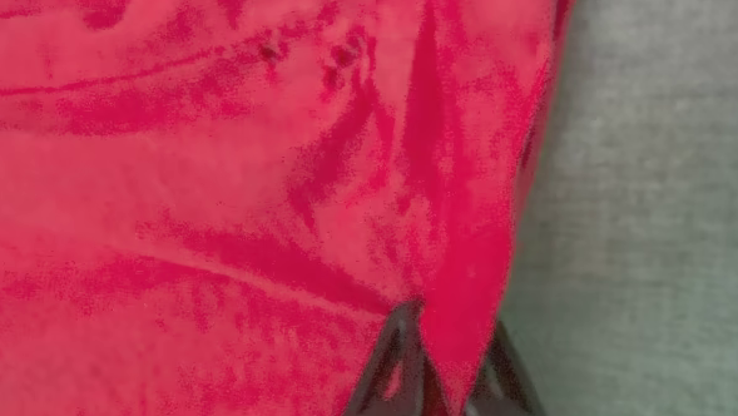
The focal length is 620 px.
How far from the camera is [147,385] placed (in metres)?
0.12

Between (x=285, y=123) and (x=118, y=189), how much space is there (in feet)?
0.12

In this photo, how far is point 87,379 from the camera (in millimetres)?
122

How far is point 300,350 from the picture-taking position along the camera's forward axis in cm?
10.1

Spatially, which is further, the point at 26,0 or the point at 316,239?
the point at 26,0

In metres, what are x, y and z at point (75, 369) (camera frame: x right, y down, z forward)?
(-0.057, 0.032, 0.123)

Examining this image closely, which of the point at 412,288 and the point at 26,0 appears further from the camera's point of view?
the point at 26,0

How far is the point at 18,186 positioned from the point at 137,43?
4.0 cm

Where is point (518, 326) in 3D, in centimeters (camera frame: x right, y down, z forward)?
(2.2, 1.7, 8.6)

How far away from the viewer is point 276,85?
100mm

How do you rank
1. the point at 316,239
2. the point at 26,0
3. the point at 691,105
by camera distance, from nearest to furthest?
the point at 691,105 → the point at 316,239 → the point at 26,0

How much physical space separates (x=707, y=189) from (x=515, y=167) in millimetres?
25

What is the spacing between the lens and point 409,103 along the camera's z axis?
0.09 meters

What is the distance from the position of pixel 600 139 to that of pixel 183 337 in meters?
0.08

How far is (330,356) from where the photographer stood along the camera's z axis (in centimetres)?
9.9

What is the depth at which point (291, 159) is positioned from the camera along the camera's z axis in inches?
3.81

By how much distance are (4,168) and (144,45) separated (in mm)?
42

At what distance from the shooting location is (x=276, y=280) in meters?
0.10

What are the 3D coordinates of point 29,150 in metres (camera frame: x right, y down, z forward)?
(-0.062, -0.010, 0.121)

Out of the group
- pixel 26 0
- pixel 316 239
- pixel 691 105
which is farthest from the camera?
pixel 26 0

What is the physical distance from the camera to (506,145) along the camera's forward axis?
83 mm

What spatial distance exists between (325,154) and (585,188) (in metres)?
0.04

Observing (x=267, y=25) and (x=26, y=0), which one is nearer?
(x=267, y=25)
